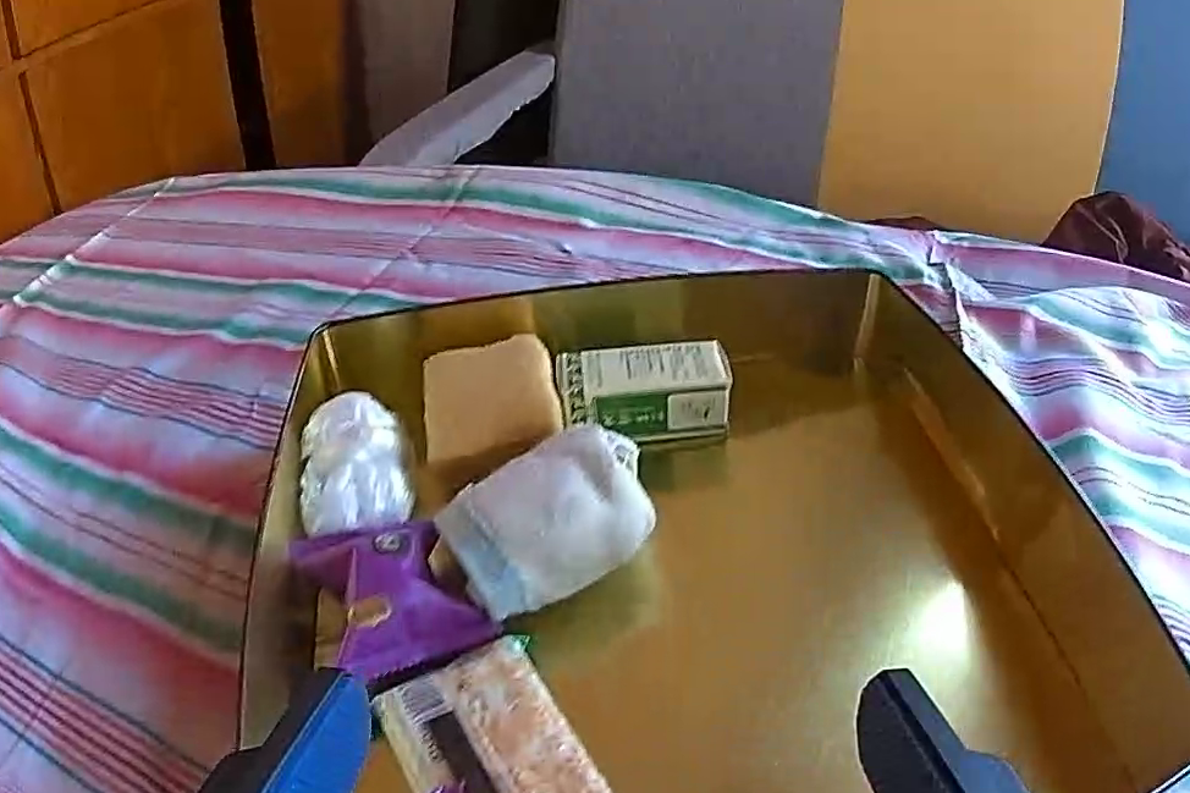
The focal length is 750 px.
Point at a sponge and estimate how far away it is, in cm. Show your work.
Position in the image: (486, 398)
Endpoints: (424, 428), (558, 397)
Span in the image = √((558 - 424)² + (428 - 397)²) = 138 px
True span ≈ 5.5 cm
Depth = focal length × true span / span in the image = 750 × 5.5 / 138 = 29.9 cm
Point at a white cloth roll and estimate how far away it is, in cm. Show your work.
Position in the image: (547, 521)
Endpoints: (463, 574), (638, 470)
Span in the image = √((638 - 463)² + (574 - 470)²) = 204 px
True span ≈ 7.0 cm
Depth = focal length × true span / span in the image = 750 × 7.0 / 204 = 25.7 cm
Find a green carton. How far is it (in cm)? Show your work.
Position in the image: (648, 386)
Endpoints: (562, 402), (731, 390)
Span in the image = √((731 - 562)² + (402 - 390)²) = 169 px
True span ≈ 7.2 cm
Depth = focal length × true span / span in the image = 750 × 7.2 / 169 = 32.0 cm
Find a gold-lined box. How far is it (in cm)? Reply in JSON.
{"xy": [1033, 472], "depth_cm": 25.9}
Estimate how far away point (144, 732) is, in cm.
22.3
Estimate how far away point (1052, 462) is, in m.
0.246
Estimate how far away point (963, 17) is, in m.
0.754
